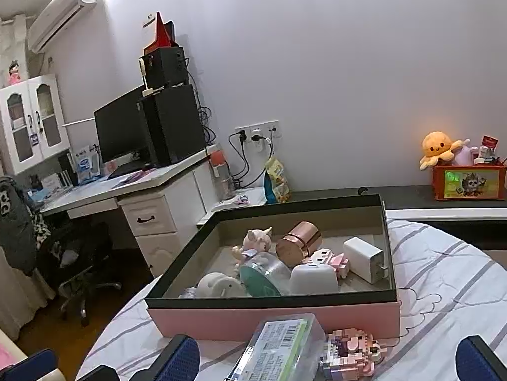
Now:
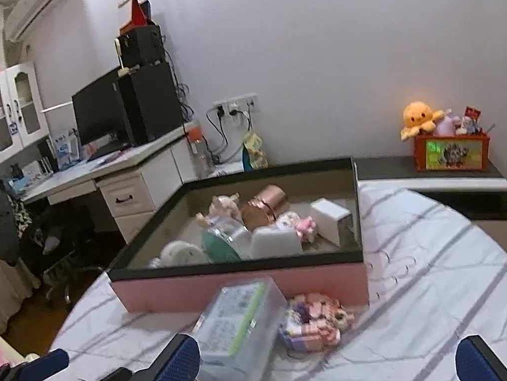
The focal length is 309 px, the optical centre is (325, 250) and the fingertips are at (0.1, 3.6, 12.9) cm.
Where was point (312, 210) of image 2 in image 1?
[345, 247]
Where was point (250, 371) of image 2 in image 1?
out of view
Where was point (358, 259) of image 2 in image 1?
[392, 299]
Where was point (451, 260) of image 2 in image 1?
[473, 296]
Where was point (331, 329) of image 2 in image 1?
[366, 361]
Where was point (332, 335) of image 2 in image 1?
[368, 367]
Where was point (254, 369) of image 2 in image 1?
out of view
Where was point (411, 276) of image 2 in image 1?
[437, 312]
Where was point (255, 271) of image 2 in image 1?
[296, 307]
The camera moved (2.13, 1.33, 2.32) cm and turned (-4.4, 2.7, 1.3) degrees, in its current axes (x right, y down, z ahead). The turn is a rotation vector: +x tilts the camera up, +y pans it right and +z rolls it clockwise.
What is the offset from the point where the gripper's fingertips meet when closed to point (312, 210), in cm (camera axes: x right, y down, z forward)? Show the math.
Same point in image 1: (345, 247)
Lens distortion: small
With the camera's turn undone = (345, 247) rotated by (4.4, -2.7, -1.3) degrees = (330, 223)
Parallax in x = 330 - 312 = 18 px
Pixels from centre = 330 - 325 = 5 px
Depth = (focal length * move right - pixels from centre * move ahead) / parallax = (309 * 2.13 - 5 * 2.32) / 18 = (658.17 - 11.6) / 18 = 646.57 / 18 = 35.9 cm
Right of the camera = (x - centre x) * depth / focal length = (312 - 325) * 35.9 / 309 = -1.5 cm
Down from the camera = (y - centre y) * depth / focal length = (210 - 250) * 35.9 / 309 = -4.6 cm
From the fingertips = (right, down, depth) - fingertips = (-1.5, -4.6, 35.9) - (0.1, 3.6, 12.9) = (-1.6, -8.2, 23.0) cm
Between the fingers? no
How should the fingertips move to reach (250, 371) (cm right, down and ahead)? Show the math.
Same point in image 1: out of view, so can't triangulate
Depth: about 19.9 cm
Right of the camera: about -5.2 cm
Down from the camera: about 8.4 cm
From the fingertips = (right, down, depth) - fingertips = (-5.2, 8.4, 19.9) - (0.1, 3.6, 12.9) = (-5.3, 4.8, 7.0) cm
Between the fingers? no
